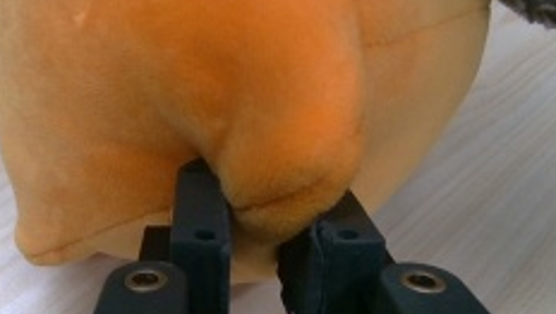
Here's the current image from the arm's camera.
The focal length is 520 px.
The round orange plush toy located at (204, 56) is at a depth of 7.3 cm.
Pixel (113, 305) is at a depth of 6.1 cm.
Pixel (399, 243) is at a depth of 18.6 cm.
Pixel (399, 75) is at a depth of 8.5 cm.
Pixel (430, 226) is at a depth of 19.3 cm.
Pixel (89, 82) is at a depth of 8.0 cm.
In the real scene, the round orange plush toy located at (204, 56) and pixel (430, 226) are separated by 14.1 cm, point to point.
